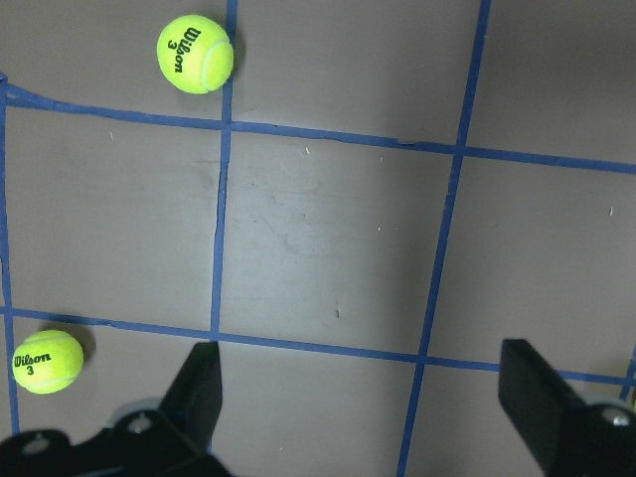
How much distance separates the camera from the spot at x=400, y=61, in centimetres? Number only.
Answer:
45.6
Give the depth of the spot at x=296, y=295 relative to the camera. (Unit: centimetres) Number only.
Answer:
52.2
How far are the spot at x=24, y=226 and the spot at x=115, y=82 from each other, in centimetres? Number only.
Answer:
19.2
What depth does the camera see the spot at x=24, y=226 at, in centimetres? Number only.
Answer:
51.0
what is distance of the spot at x=197, y=411 to the camera
(Unit: centimetres) Number only.
Answer:
11.9
Depth of the spot at x=315, y=416 from the viewer, in centimetres? Number only.
Answer:
56.1
